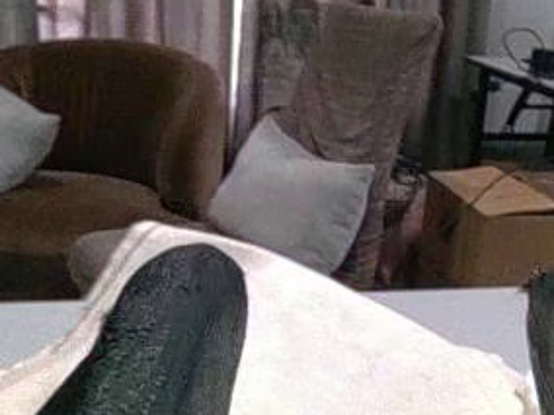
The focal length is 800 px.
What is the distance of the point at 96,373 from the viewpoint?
71 millimetres

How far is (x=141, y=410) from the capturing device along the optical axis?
0.066m

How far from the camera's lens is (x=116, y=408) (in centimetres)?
6.6

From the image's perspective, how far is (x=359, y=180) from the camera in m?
1.224

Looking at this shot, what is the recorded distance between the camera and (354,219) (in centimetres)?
122.4

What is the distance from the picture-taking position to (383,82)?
126.0cm

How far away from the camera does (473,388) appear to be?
0.264 meters

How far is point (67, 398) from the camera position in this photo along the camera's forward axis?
2.69 inches

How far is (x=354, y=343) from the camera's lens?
28.8 cm
